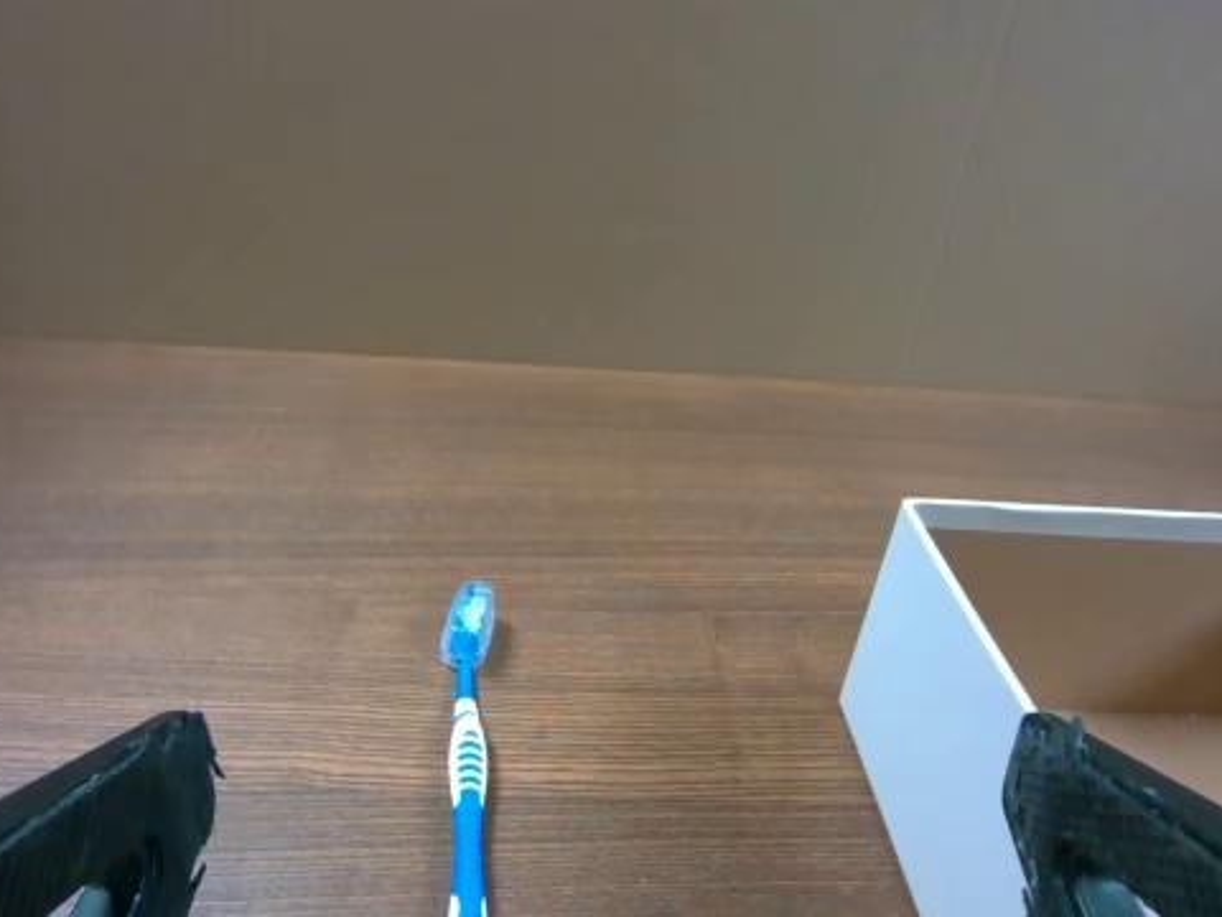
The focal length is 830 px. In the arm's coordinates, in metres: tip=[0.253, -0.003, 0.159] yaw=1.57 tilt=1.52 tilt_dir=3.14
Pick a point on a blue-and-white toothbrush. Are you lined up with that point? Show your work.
Blue-and-white toothbrush: pixel (469, 632)
Spot straight below the gripper: below the image
Offset right in the image ≈ -0.044 m
Offset up in the image ≈ 0.192 m
Image right, in the arm's axes = (cos(yaw), sin(yaw)) = (cos(1.57), sin(1.57)) = (0.001, 1.000)
Image up, in the arm's axes = (-sin(yaw), cos(yaw)) = (-1.000, 0.001)
Move = offset right * image right + offset up * image up = -0.044 * (0.001, 1.000) + 0.192 * (-1.000, 0.001) = (-0.192, -0.044) m
Target = tip + move = (0.253, -0.003) + (-0.192, -0.044) = (0.061, -0.047) m
Length of the move = sqrt((-0.192)^2 + (-0.044)^2) = 0.197 m
Lined up (within 0.02 m)? 0.197 >= 0.02, so no
